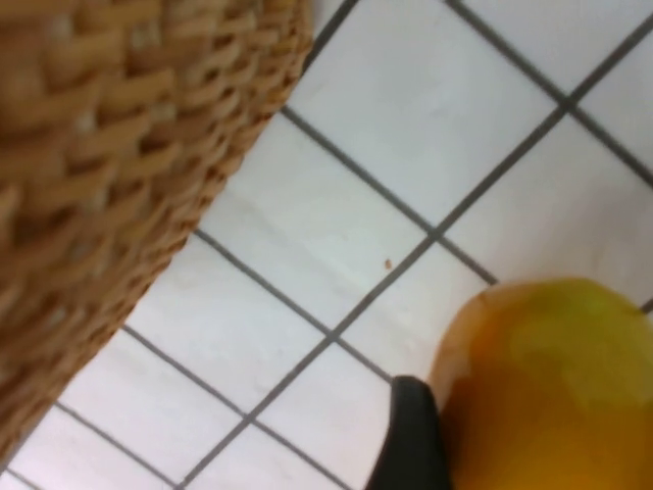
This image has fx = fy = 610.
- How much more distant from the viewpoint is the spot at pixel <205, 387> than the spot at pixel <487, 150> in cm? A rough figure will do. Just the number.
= 4
